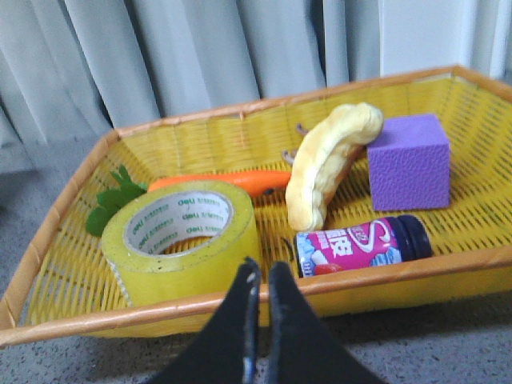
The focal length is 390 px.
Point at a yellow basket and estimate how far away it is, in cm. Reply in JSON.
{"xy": [65, 275], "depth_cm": 27.8}
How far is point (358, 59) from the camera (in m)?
0.591
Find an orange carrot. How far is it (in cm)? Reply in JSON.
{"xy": [258, 183], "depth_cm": 36.3}
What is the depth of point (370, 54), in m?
0.585
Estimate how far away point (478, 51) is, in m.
0.563
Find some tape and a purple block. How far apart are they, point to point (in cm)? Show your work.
Tape: pixel (174, 214), depth ≈ 33.6 cm
Purple block: pixel (410, 155), depth ≈ 30.6 cm
Difference in the image plane ≈ 19.6 cm
Depth difference = 33.6 - 30.6 = 3.0 cm
Total distance = sqrt(difference in the image plane^2 + depth difference^2) = sqrt(19.6^2 + 3.0^2) = 19.8 cm
